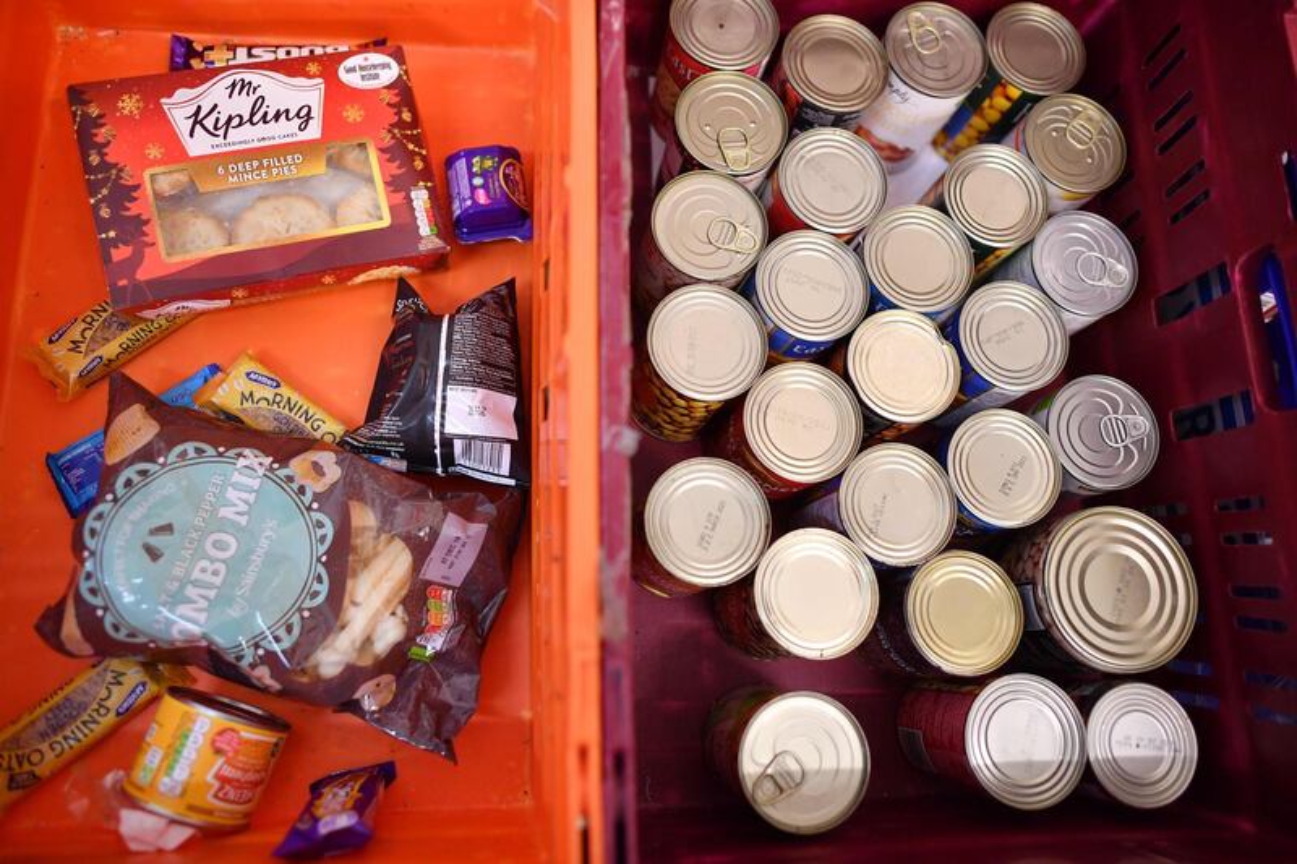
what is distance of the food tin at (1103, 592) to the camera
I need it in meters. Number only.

0.655

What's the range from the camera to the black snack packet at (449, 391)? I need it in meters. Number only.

0.678

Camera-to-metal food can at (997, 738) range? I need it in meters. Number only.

0.641

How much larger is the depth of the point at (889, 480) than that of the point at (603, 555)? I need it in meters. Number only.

0.144

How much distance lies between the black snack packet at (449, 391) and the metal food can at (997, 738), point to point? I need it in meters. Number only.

0.389

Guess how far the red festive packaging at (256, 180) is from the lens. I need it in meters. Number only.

0.711

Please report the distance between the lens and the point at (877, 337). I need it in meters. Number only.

0.676

